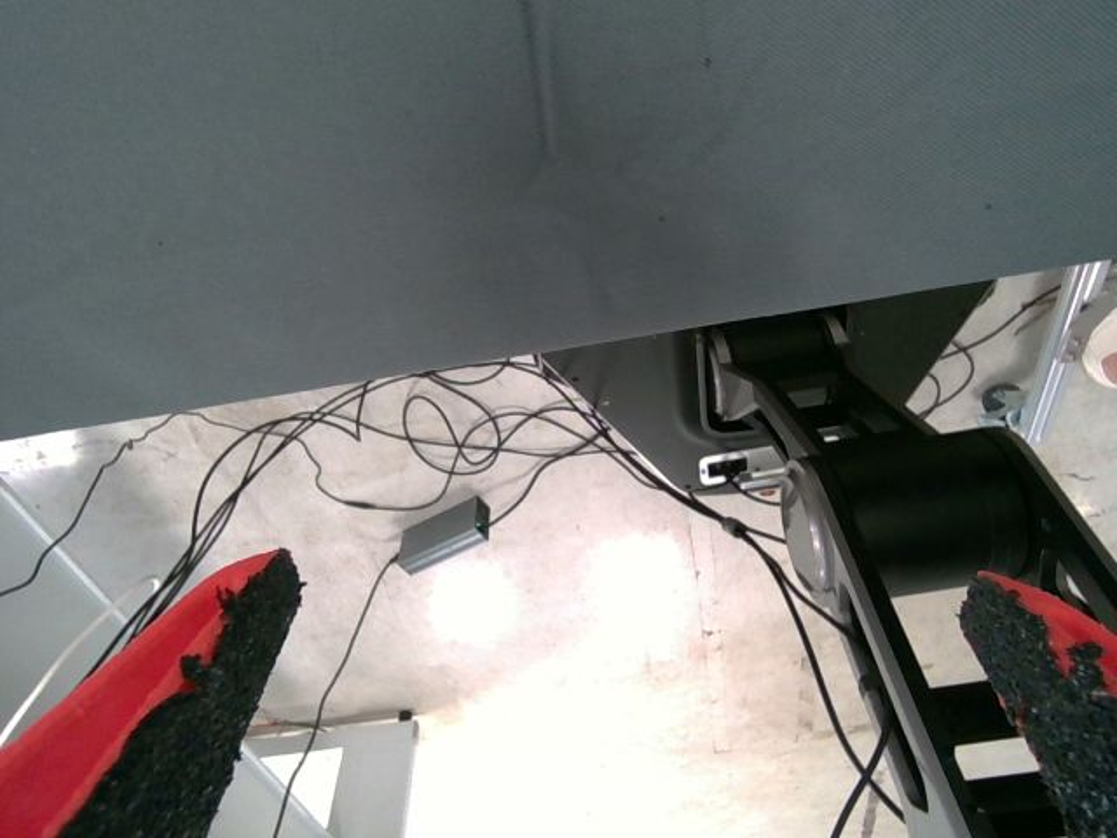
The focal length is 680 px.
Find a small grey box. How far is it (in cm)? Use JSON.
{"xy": [440, 536], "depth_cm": 131.3}
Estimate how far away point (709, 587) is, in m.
1.457
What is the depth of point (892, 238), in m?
0.218
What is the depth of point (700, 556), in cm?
140.1
